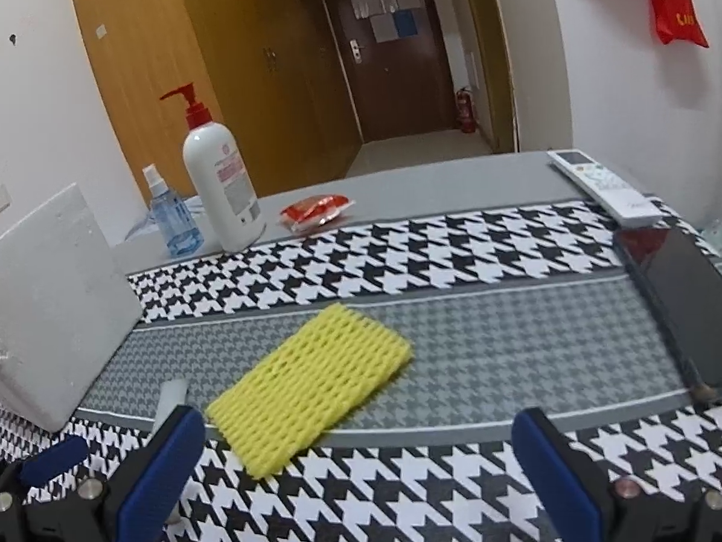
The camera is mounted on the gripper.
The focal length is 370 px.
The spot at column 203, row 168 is 10.4 centimeters above the table.
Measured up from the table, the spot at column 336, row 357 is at 1.6 centimeters.
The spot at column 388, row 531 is 0.0 centimeters above the table.
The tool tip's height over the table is 5.6 centimeters.
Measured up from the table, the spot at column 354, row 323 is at 1.7 centimeters.
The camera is 16.0 centimeters above the table.
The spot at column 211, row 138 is 13.0 centimeters above the table.
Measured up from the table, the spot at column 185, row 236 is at 2.2 centimeters.
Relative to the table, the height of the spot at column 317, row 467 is 0.0 centimeters.
